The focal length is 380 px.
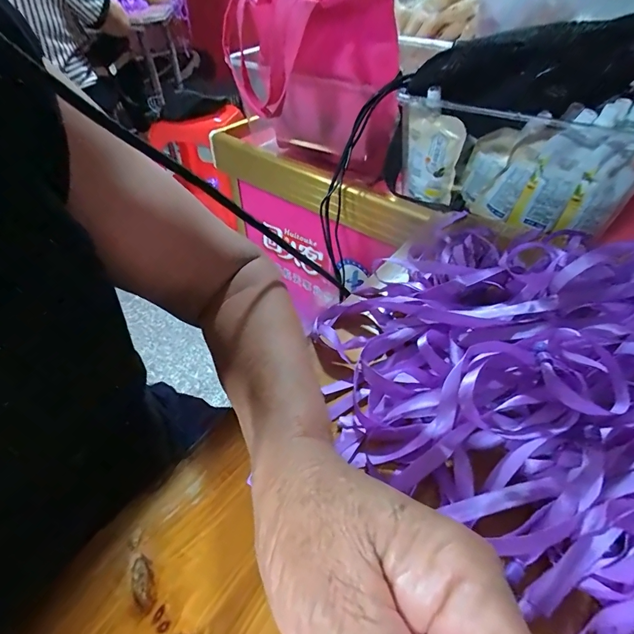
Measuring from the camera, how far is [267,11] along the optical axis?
485 millimetres

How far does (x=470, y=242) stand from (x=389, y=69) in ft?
0.890

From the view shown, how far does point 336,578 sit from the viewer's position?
0.333ft

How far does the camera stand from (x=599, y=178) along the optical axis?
0.415 m

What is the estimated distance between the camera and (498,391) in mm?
233

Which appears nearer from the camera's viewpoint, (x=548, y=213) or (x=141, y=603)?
(x=141, y=603)

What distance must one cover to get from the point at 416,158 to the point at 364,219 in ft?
0.361

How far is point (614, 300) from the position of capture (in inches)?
10.40

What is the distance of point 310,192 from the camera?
0.596m

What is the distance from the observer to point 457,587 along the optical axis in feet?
0.317

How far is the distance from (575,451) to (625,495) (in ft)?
0.093

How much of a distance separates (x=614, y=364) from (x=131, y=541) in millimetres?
305

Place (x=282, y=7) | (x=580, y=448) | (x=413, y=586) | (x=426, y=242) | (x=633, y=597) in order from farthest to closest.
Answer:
1. (x=282, y=7)
2. (x=426, y=242)
3. (x=580, y=448)
4. (x=633, y=597)
5. (x=413, y=586)

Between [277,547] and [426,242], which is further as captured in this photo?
[426,242]

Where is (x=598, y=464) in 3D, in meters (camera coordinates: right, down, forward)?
(0.153, 0.080, 0.207)

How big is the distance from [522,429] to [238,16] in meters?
0.554

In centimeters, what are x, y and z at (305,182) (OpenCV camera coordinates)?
(-1.8, -21.1, 60.0)

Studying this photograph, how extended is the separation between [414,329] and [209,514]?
0.608 ft

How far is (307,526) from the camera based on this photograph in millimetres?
114

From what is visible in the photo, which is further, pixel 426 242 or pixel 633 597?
pixel 426 242

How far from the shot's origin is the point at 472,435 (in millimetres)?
236

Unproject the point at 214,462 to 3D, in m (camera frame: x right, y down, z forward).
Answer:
(-0.064, 0.091, 0.237)

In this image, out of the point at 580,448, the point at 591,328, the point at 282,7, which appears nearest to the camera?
the point at 580,448
